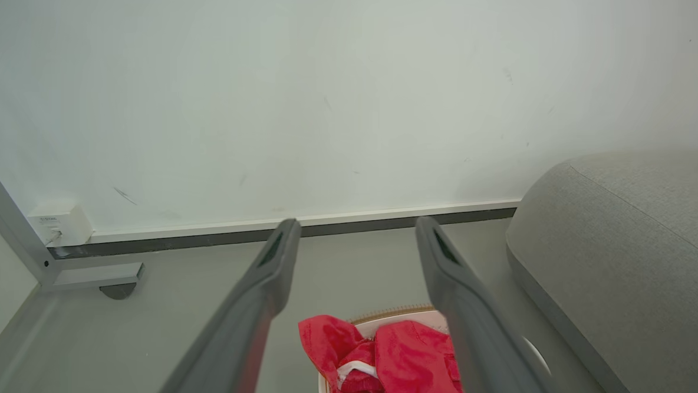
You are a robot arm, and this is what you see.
the clothing at (398, 359) distance from the spot at (580, 87) (cm): 81
line length the spot at (211, 333) to the spot at (150, 161) (cm): 71
the spot at (138, 156) vs the clothing at (398, 359) farther: spot at (138, 156)
d_depth(the spot at (369, 258), the spot at (150, 161)) (cm): 13
camera proximity the spot at (211, 333) vs the spot at (634, 23): spot at (211, 333)
